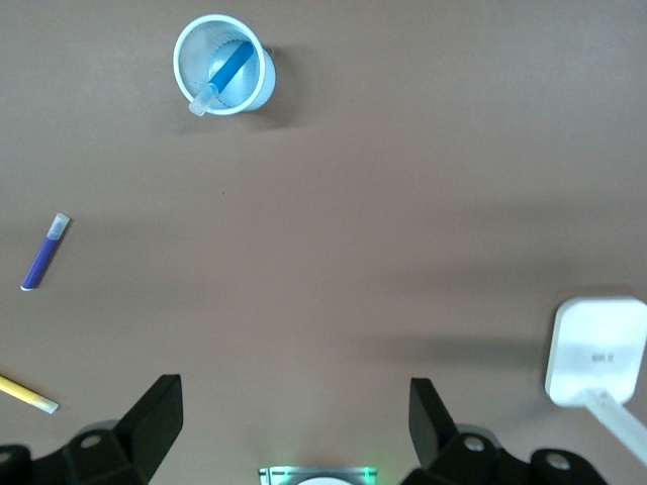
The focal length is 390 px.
marker in view:
true
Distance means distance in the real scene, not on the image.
distance between pixel (336, 127) and pixel (253, 263):
8.3 inches
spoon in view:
false
